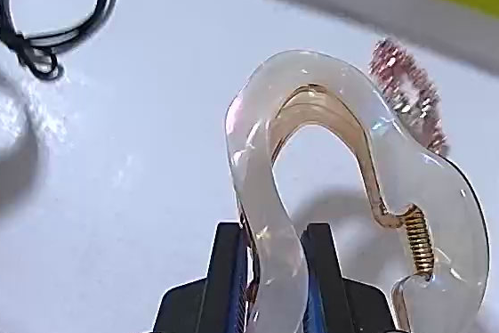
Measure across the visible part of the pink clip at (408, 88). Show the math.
Actual size: about 4.0 cm
Edge pixels: (374, 44), (448, 140)
Apparent size = sqrt((448 - 374)^2 + (140 - 44)^2) = 121 px
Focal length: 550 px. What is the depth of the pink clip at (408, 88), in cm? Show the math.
Distance = focal length * actual size / apparent size = 550 * 4.0 / 121 = 18.2 cm
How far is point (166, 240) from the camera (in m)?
0.152
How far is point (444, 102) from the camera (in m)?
0.175
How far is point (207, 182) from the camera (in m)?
0.161
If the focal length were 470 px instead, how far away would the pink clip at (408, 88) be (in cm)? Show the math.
Distance = focal length * actual size / apparent size = 470 * 4.0 / 121 = 15.5 cm
